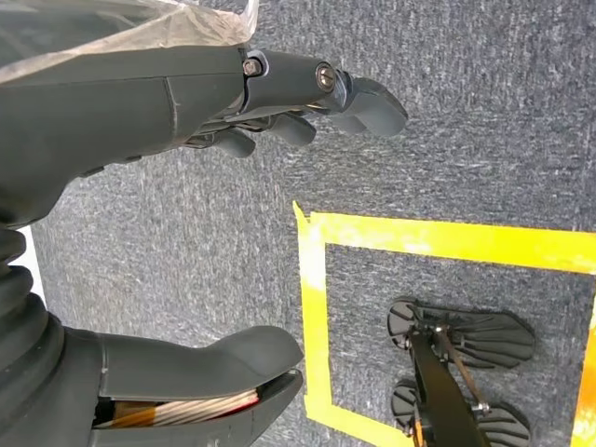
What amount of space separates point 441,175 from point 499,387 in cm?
37.3

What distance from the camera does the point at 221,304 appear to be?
1.016 metres

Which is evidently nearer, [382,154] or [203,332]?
[382,154]

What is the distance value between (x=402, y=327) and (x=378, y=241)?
0.160m

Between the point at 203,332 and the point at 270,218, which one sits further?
the point at 203,332

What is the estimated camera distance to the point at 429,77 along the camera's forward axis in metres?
0.620

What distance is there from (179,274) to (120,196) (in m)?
0.290

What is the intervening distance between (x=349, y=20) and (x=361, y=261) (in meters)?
0.423

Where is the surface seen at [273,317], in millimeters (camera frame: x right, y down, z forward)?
(-57, 216, 925)

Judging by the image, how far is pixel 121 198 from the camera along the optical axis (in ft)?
3.758

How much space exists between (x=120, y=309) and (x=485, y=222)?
3.709 ft

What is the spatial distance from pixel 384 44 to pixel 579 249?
426 mm

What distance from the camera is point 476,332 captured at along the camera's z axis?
2.142ft

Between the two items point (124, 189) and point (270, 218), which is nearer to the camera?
point (270, 218)

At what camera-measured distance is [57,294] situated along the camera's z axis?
5.000 ft

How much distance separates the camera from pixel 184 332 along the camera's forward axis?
1.129 meters

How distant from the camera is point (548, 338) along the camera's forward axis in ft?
2.004

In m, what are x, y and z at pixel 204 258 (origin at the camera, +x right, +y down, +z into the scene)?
(-0.235, 0.088, 1.008)

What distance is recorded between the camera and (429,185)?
2.158 ft

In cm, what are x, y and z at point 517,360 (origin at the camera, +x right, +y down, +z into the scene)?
(34.9, 21.9, 63.1)

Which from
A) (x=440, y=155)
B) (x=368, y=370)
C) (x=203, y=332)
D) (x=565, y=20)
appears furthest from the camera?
(x=203, y=332)

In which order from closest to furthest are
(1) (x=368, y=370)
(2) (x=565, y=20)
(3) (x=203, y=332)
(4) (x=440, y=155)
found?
1. (2) (x=565, y=20)
2. (4) (x=440, y=155)
3. (1) (x=368, y=370)
4. (3) (x=203, y=332)

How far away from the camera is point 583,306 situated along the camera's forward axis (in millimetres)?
577
